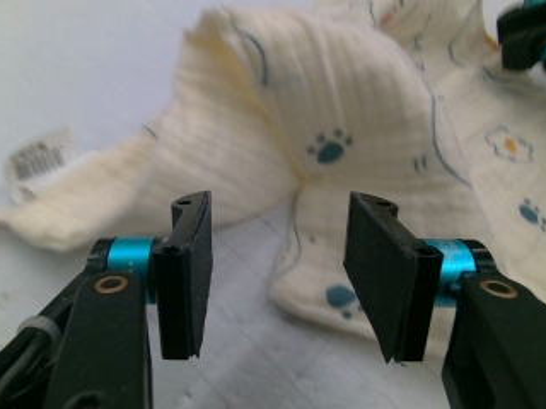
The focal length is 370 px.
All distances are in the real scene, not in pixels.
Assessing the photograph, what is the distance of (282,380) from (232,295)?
1.27 inches

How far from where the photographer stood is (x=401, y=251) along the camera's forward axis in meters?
0.07

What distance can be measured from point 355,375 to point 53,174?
13.6cm

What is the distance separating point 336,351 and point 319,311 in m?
0.01

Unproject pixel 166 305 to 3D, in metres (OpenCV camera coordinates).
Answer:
(-0.021, 0.020, 0.070)

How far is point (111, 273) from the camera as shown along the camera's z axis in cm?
6.9

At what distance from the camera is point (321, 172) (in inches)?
5.05

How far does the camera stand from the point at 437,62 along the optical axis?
25.4cm

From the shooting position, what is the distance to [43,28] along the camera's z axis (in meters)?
0.19

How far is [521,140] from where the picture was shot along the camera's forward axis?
23.2 cm

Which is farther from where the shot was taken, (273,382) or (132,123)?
(132,123)

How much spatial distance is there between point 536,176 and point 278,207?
154 mm

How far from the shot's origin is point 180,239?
0.242 ft

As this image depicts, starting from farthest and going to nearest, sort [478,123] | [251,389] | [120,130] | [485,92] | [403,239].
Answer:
[485,92]
[478,123]
[120,130]
[251,389]
[403,239]

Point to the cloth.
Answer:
[309,103]

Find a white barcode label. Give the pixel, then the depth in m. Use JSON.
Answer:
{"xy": [40, 157], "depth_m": 0.145}

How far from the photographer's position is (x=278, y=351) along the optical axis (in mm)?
125

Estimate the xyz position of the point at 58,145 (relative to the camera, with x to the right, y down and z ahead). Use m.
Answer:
(-0.092, -0.025, 0.151)

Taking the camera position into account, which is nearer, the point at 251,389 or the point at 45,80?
the point at 251,389
